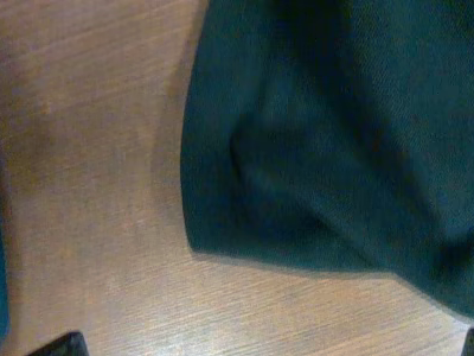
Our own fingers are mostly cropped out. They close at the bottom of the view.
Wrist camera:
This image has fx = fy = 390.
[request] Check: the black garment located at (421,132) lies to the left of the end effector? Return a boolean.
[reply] false
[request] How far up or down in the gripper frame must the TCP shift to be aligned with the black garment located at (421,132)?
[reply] 35 mm up
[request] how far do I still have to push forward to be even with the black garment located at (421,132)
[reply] 77 mm
